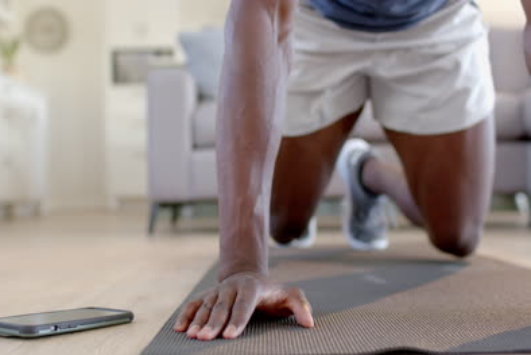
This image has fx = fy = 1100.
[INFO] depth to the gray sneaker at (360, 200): 2.518 m
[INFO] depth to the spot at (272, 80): 1.598 m
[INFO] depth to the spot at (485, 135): 2.129 m
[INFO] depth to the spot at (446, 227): 2.194 m
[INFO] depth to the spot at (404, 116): 2.146 m
